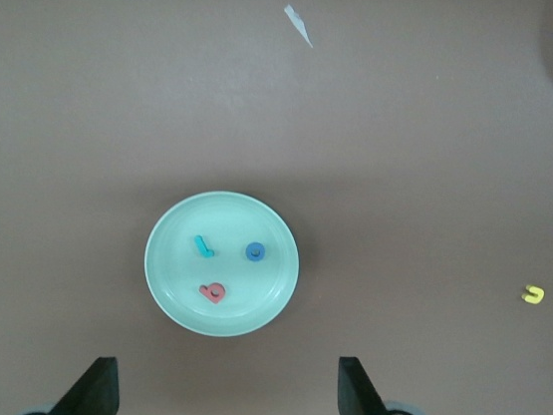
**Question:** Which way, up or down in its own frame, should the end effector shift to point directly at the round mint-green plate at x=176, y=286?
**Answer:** down

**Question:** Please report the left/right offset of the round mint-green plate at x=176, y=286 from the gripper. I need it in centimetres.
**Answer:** 9.3 cm left

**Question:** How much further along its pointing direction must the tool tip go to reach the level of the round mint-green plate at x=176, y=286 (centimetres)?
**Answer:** 35.1 cm

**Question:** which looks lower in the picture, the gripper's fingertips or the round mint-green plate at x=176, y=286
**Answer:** the gripper's fingertips

